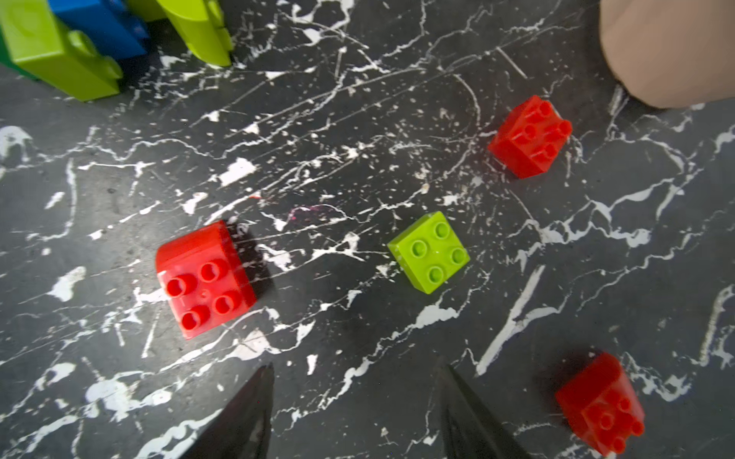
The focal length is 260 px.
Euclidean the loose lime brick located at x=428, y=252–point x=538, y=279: 3.6 inches
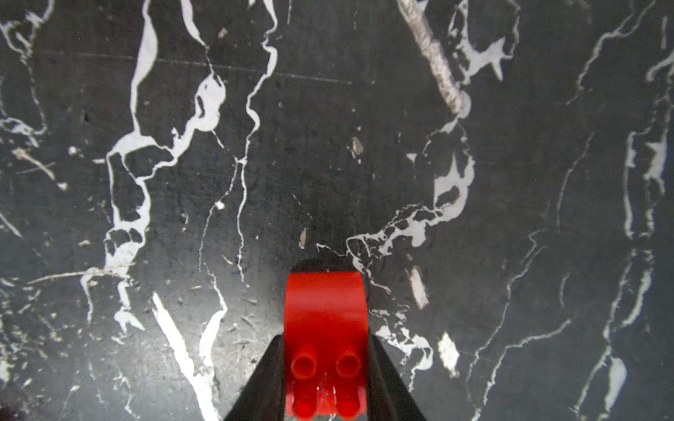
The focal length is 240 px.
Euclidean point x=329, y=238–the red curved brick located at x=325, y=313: 1.1 inches
